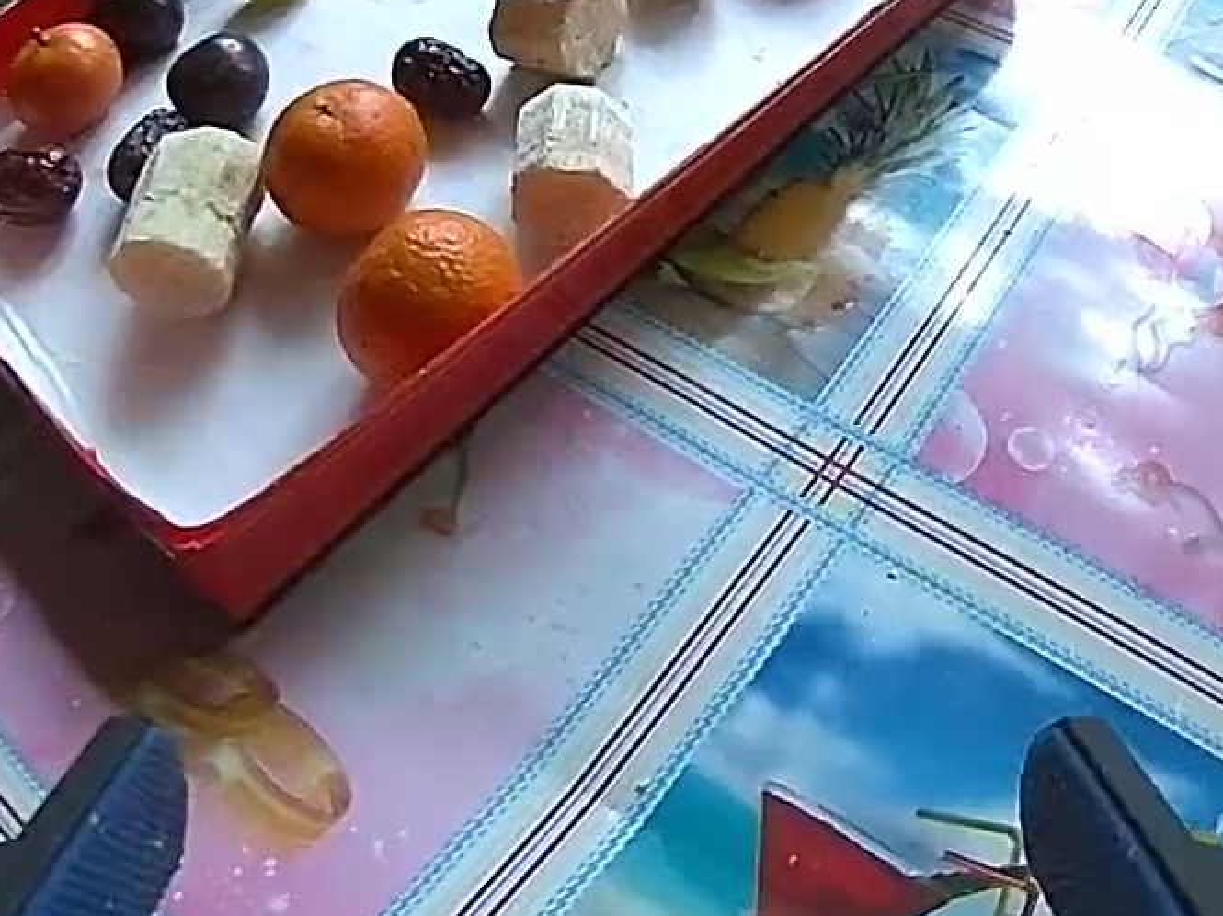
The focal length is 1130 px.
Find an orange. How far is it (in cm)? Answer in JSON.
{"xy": [431, 273], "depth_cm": 20.6}
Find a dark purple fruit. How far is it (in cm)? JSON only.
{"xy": [217, 81], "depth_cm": 26.6}
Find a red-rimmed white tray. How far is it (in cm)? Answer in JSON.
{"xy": [238, 431], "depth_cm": 22.6}
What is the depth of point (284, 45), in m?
0.302
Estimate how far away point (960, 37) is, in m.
0.286
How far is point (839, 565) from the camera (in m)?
0.201
